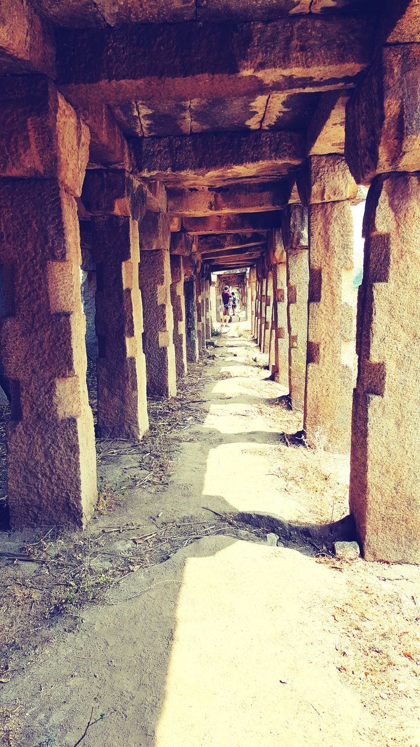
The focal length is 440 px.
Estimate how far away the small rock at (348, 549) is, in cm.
300.4
